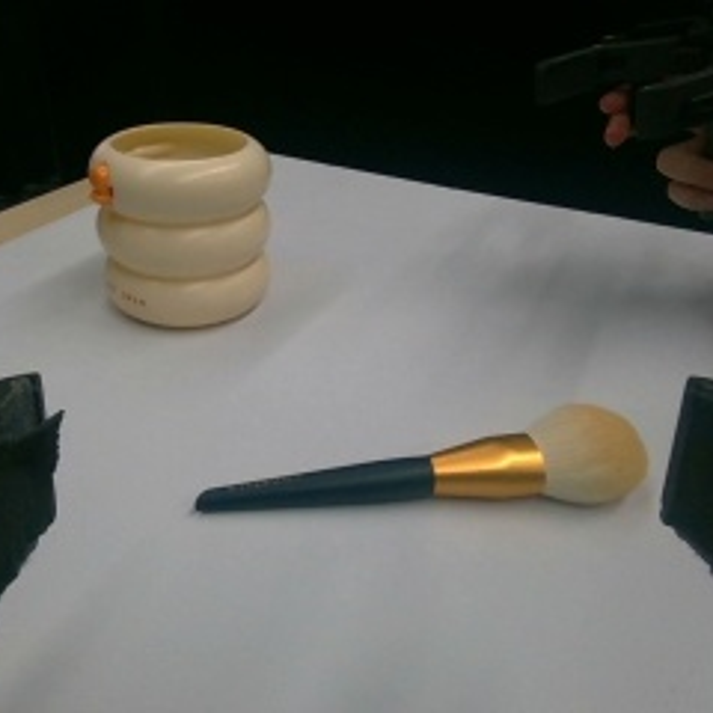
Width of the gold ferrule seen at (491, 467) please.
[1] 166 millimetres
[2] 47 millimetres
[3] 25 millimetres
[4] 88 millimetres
3
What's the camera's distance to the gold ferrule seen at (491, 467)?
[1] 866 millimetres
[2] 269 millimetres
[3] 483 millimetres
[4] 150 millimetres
2
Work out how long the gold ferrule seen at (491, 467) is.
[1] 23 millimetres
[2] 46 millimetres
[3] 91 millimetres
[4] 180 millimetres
2
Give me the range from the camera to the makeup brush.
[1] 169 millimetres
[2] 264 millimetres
2
